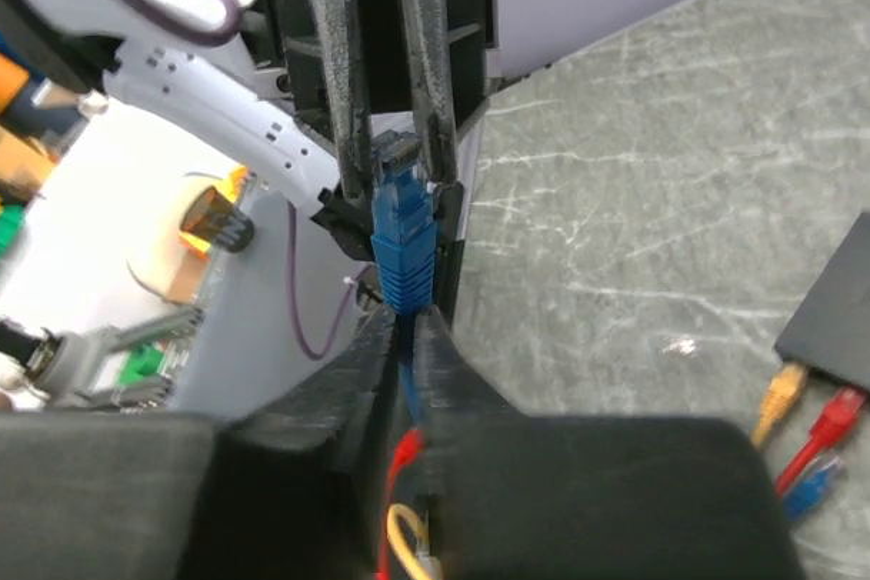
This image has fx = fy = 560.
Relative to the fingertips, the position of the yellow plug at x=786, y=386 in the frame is lower.
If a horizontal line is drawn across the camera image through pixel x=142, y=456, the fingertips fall above it.
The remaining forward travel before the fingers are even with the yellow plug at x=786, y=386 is 0.058m.
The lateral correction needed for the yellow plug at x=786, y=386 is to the right.
